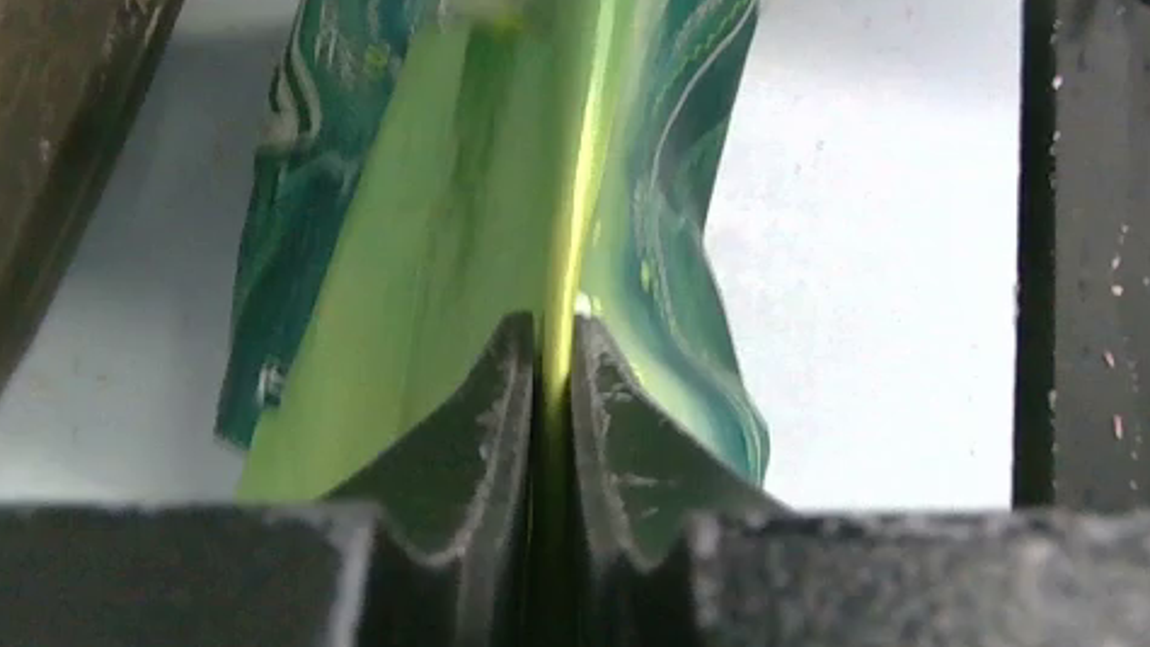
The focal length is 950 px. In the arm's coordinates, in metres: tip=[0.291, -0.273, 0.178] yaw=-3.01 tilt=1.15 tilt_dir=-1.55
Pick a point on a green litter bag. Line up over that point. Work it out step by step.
Green litter bag: pixel (499, 95)
Going straight down, the gripper lands at: (548, 318)
Offset right in the image ≈ -0.007 m
Offset up in the image ≈ 0.040 m
Image right, in the arm's axes = (cos(yaw), sin(yaw)) = (cos(-3.01), sin(-3.01)) = (-0.991, -0.131)
Image up, in the arm's axes = (-sin(yaw), cos(yaw)) = (0.131, -0.991)
Move = offset right × image right + offset up × image up = -0.007 × (-0.991, -0.131) + 0.040 × (0.131, -0.991) = (0.012, -0.039) m
Target = tip + move = (0.291, -0.273) + (0.012, -0.039) = (0.303, -0.312) m
Length of the move = √(0.012² + (-0.039)²) = 0.041 m
Lined up already (within 0.02 m)? 0.041 ≥ 0.02, so no
